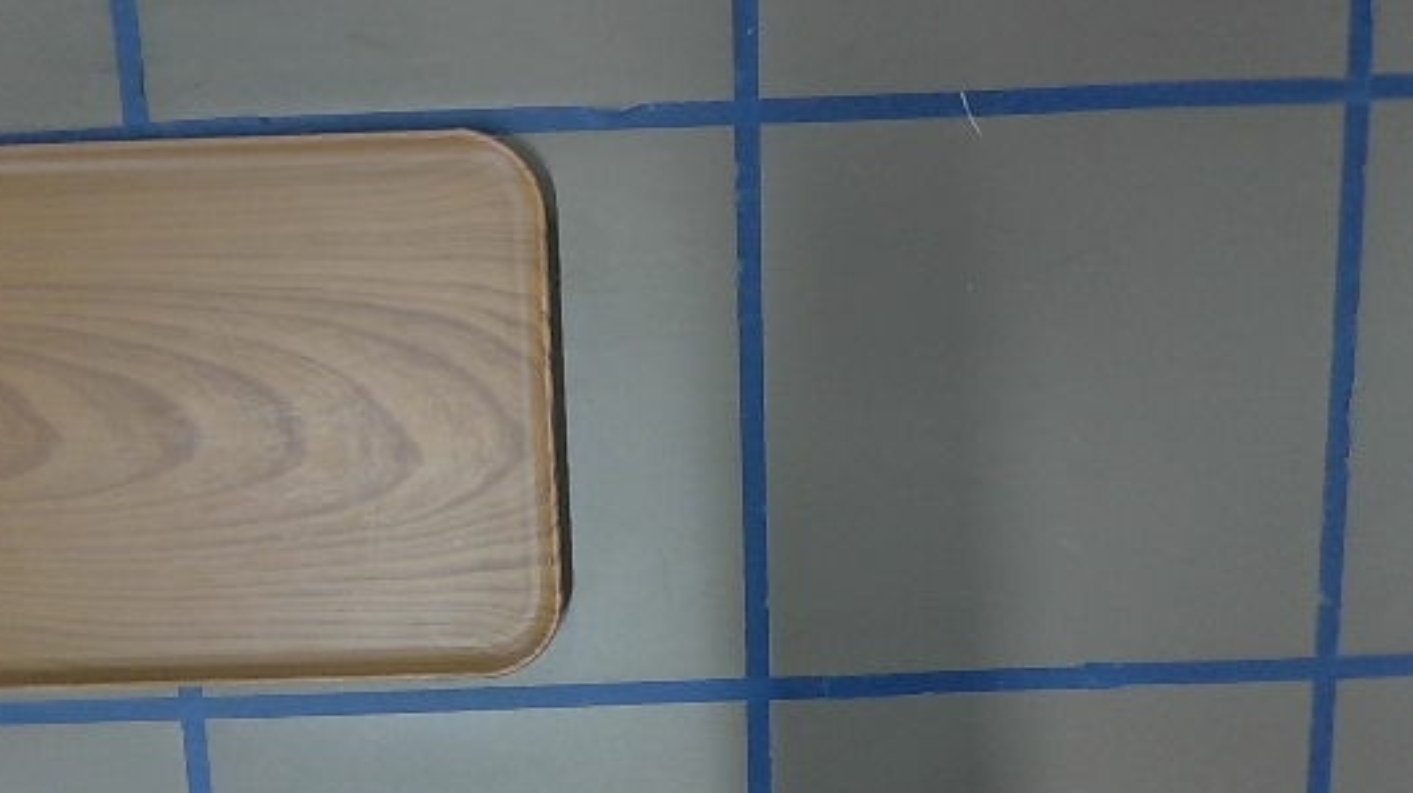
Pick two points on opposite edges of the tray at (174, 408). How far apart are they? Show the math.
Real size ≈ 22.5 cm
Edge pixels: (170, 143), (186, 683)
Apparent size = sqrt((186 - 170)^2 + (683 - 143)^2) = 540 px
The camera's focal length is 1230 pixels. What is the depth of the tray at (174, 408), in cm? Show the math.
Depth = focal length * real size / apparent size = 1230 * 22.5 / 540 = 51.2 cm
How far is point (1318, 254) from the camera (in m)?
0.495
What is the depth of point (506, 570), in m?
0.516
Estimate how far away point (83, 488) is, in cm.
51.0
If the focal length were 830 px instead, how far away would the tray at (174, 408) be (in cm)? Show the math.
Depth = focal length * real size / apparent size = 830 * 22.5 / 540 = 34.6 cm
